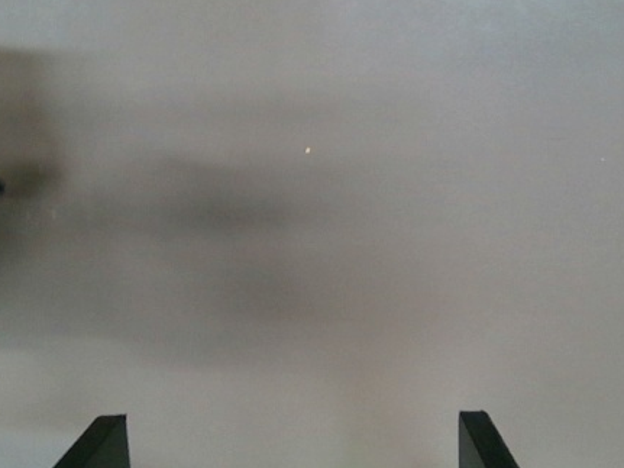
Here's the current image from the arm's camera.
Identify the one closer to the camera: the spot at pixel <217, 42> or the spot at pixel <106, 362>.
The spot at pixel <217, 42>.
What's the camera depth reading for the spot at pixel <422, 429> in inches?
Around 28.2 inches.
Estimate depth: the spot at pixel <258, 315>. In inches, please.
Around 27.1 inches.
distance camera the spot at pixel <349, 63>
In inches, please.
Around 22.6 inches.
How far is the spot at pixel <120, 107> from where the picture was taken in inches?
Around 24.5 inches.
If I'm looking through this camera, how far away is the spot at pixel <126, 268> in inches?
Around 27.1 inches.
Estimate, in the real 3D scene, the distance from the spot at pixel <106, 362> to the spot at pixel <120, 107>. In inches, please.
Around 13.1 inches.
